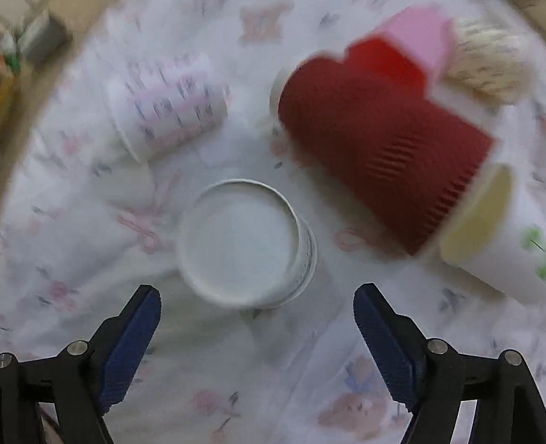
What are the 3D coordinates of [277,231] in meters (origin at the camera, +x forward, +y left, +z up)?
(0.114, -0.002, -0.004)

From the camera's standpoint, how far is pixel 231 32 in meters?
0.227

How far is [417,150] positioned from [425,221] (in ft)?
0.104

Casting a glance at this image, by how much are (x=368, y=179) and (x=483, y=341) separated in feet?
0.491

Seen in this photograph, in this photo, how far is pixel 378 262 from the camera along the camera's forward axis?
177 mm

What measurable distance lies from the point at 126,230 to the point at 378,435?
23.1 centimetres

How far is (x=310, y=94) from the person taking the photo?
0.147 m

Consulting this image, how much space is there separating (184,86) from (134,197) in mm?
93

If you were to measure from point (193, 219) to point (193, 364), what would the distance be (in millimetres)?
115

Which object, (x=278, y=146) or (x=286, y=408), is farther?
(x=278, y=146)

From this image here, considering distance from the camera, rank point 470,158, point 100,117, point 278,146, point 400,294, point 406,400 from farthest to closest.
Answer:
point 100,117 > point 278,146 > point 400,294 > point 470,158 > point 406,400

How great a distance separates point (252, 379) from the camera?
6.69 inches

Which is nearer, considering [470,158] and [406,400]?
[406,400]

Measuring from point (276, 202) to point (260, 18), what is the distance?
21.5cm

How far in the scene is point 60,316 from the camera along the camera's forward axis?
18.3 cm

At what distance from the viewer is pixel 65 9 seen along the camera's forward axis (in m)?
1.083

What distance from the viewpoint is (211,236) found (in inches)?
4.55

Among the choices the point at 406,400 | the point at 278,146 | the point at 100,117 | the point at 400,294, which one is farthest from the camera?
the point at 100,117

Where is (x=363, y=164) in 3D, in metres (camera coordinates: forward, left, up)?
(0.136, -0.044, 0.028)

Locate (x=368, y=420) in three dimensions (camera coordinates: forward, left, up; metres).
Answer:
(0.151, -0.064, -0.129)

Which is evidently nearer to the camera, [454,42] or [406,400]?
[406,400]

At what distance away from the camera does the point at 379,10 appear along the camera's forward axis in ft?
0.719

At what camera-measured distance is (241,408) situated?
16.4 centimetres
